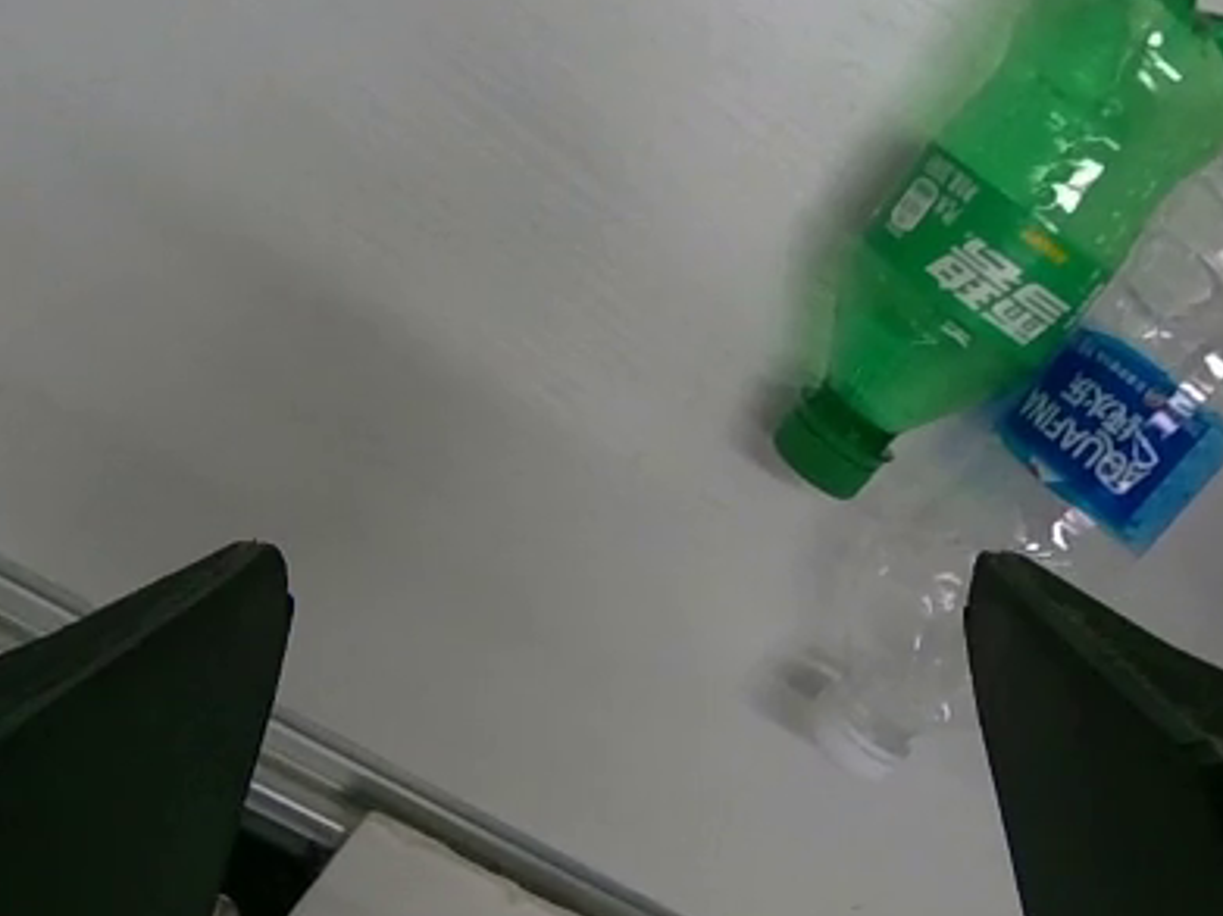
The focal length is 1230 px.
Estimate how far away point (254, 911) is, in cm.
41.3
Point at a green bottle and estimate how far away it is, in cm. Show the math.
Position in the image: (1121, 82)
Edge pixels: (917, 162), (1090, 296)
Apparent size = √((1090 − 917)² + (296 − 162)²) = 219 px
Real size ≈ 5.6 cm
Distance = focal length × real size ÷ apparent size = 1230 × 5.6 ÷ 219 = 31.5 cm
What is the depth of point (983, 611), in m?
0.14
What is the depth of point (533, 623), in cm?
39.0
